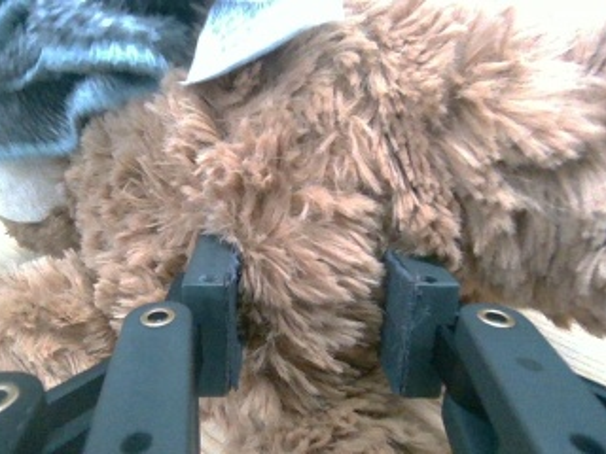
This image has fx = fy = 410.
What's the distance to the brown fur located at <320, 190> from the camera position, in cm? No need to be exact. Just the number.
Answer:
8
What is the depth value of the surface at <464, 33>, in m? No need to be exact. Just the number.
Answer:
0.08
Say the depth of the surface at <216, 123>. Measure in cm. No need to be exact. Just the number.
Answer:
9
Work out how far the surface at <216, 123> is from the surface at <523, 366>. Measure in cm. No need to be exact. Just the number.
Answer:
7
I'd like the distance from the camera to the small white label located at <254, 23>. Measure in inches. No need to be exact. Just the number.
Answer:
3
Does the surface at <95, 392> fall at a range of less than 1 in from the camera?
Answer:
No.
